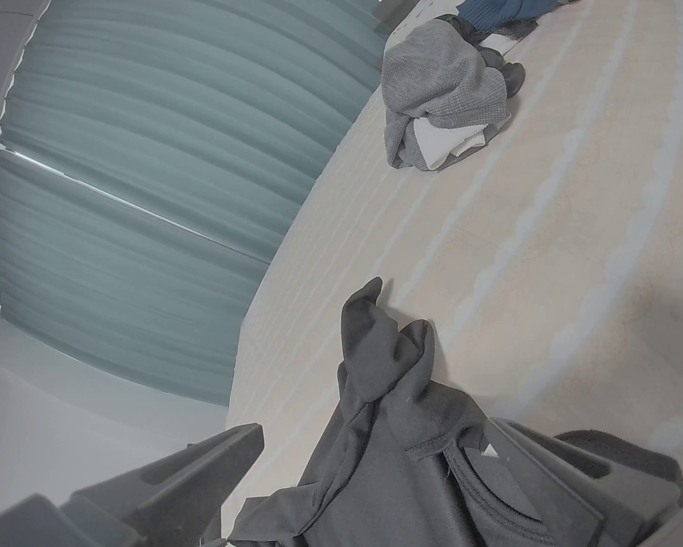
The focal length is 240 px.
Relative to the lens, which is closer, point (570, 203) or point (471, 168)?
point (570, 203)

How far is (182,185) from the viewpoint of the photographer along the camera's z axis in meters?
1.25

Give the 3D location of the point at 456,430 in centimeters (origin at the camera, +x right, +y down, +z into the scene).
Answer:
(7.0, 9.7, 12.1)

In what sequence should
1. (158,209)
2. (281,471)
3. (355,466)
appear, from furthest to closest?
1. (158,209)
2. (281,471)
3. (355,466)

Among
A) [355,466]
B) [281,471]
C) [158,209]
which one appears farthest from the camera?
[158,209]

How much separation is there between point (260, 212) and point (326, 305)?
1.19m

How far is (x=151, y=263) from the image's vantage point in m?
1.40

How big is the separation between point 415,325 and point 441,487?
12.4 centimetres

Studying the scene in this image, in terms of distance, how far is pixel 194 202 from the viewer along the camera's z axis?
1310 mm

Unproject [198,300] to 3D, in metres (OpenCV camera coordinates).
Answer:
(-1.005, 0.167, 1.587)

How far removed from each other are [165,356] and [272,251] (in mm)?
1340

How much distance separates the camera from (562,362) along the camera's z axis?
0.10 meters

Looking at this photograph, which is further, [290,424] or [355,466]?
[290,424]

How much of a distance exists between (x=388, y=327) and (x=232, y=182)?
1.41m

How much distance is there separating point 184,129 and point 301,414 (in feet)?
4.92

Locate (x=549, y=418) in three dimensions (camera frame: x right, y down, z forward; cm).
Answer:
(11.4, 7.7, 9.0)

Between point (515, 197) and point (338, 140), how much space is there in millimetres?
1346

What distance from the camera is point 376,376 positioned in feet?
0.58

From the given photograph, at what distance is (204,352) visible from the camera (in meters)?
1.79

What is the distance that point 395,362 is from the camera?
17.1 centimetres

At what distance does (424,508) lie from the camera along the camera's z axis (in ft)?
0.38

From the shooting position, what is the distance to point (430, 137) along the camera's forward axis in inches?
10.32

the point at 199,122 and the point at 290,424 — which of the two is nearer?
the point at 290,424
